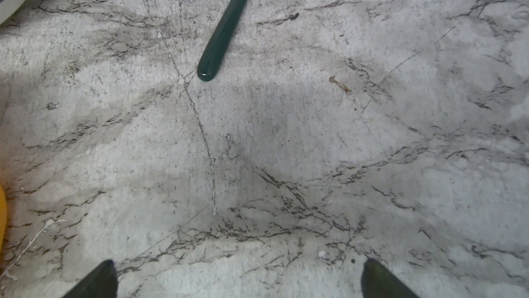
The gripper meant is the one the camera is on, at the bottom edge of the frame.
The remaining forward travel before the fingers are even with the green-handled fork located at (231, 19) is 150 millimetres.
